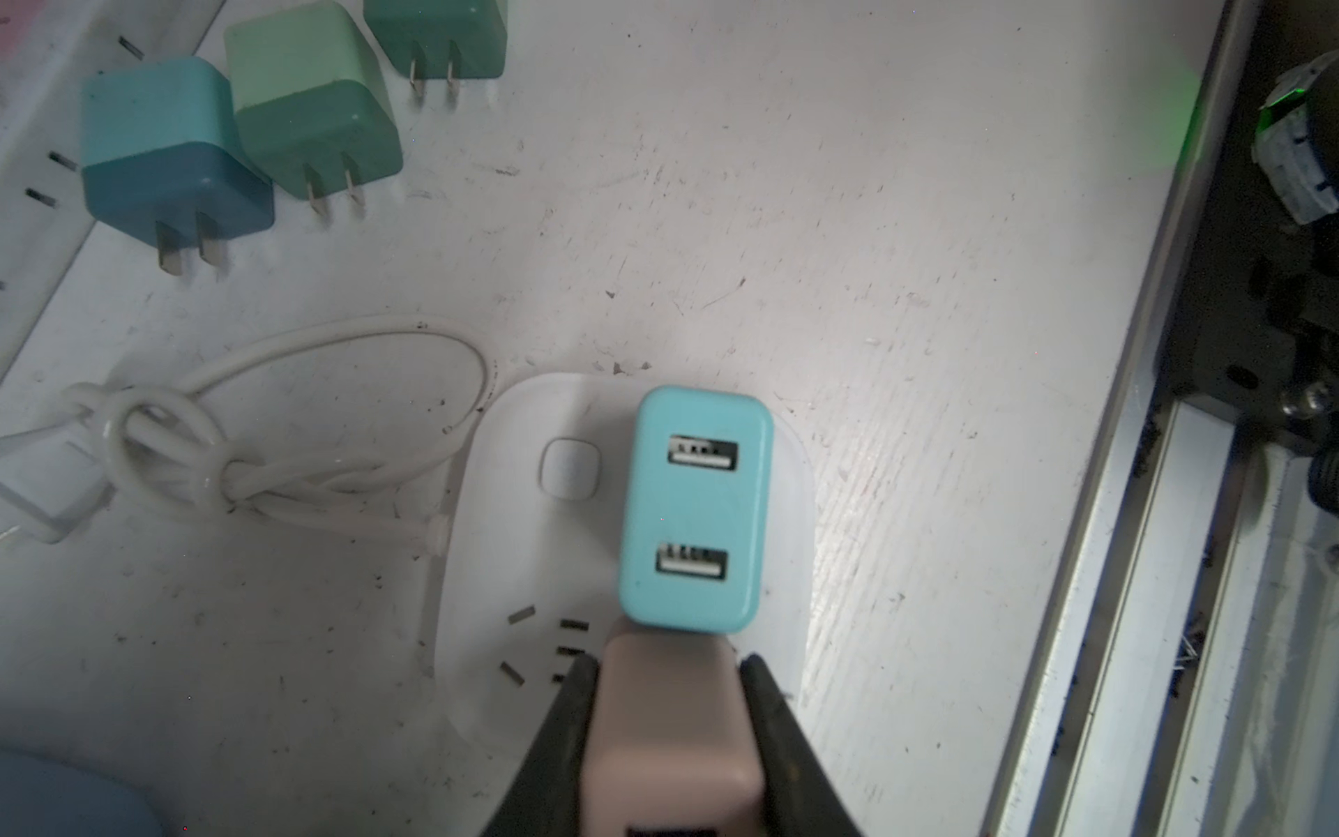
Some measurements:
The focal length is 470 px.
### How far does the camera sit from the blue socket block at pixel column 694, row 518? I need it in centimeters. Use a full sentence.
The range from the camera to the blue socket block at pixel column 694, row 518 is 8.6 cm.

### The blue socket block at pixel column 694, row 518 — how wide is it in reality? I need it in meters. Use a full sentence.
The true width of the blue socket block at pixel column 694, row 518 is 0.026 m.

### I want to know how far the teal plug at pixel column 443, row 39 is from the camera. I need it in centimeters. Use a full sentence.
The distance between the lens and the teal plug at pixel column 443, row 39 is 16.1 cm.

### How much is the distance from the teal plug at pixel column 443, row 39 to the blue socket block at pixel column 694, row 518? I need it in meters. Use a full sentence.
The Euclidean distance from the teal plug at pixel column 443, row 39 to the blue socket block at pixel column 694, row 518 measures 0.176 m.

